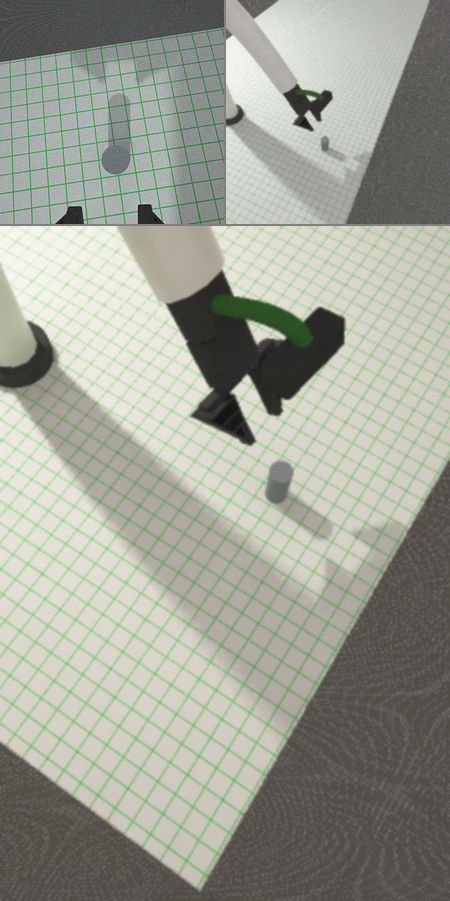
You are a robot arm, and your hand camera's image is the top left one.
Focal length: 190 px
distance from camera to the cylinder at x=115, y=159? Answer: Approx. 0.18 m.
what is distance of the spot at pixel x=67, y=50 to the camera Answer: Approx. 1.33 m.
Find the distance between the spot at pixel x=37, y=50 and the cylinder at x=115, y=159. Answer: Approx. 1.36 m.
